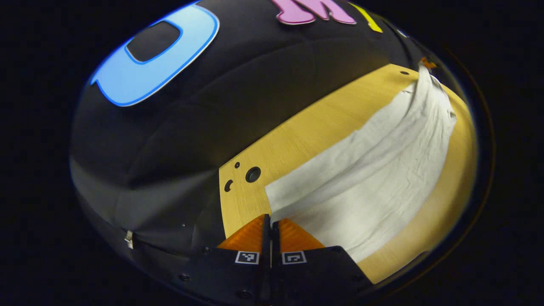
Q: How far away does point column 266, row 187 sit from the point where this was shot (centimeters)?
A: 33.1
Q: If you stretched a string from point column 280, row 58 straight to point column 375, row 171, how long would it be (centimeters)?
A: 34.4
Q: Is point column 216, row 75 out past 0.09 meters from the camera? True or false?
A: true
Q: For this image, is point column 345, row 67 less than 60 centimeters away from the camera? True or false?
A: true
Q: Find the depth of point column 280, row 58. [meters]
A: 0.243
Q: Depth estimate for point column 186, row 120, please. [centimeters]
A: 27.4
